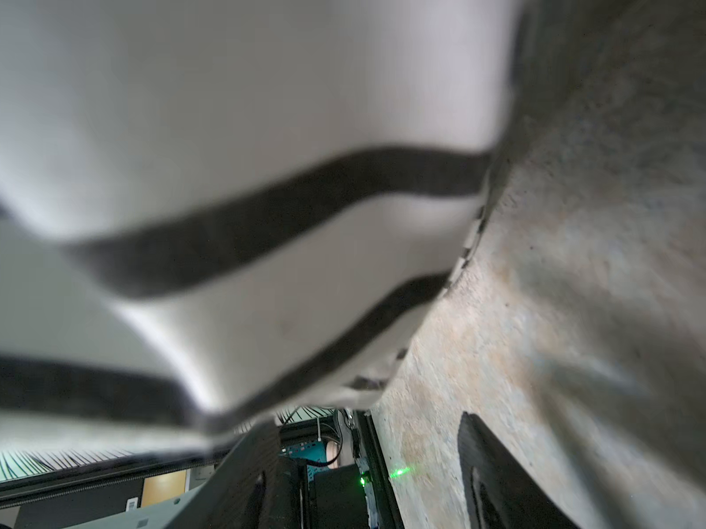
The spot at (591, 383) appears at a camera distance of 7 cm.
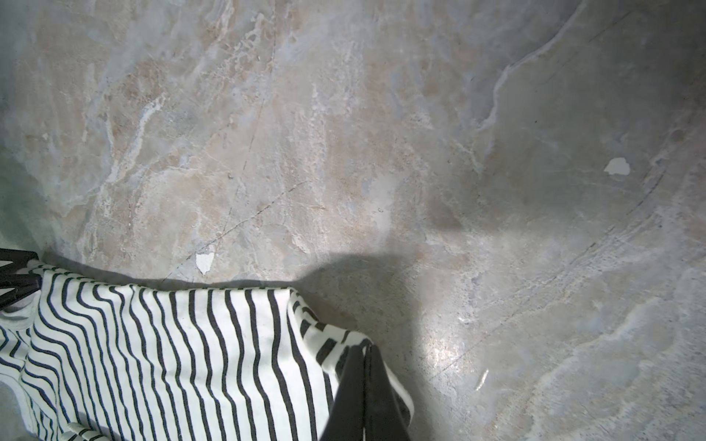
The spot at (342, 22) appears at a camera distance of 13 cm.
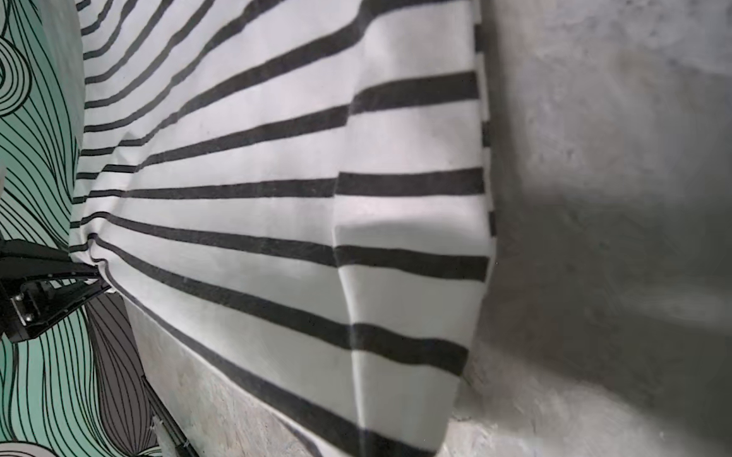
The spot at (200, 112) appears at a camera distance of 18 cm.
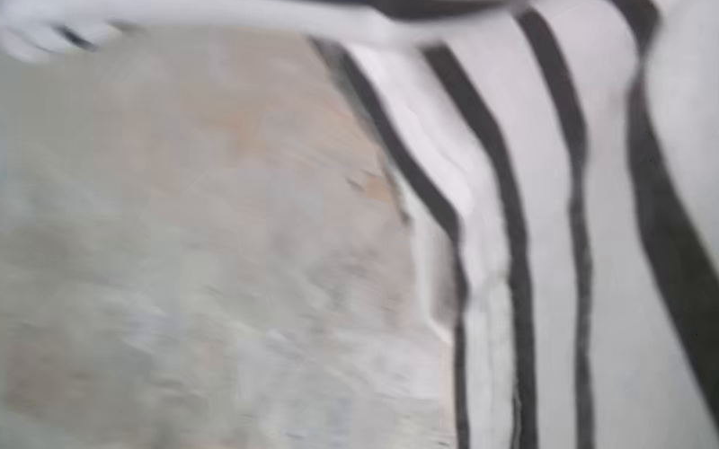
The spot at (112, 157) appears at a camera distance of 26 cm.
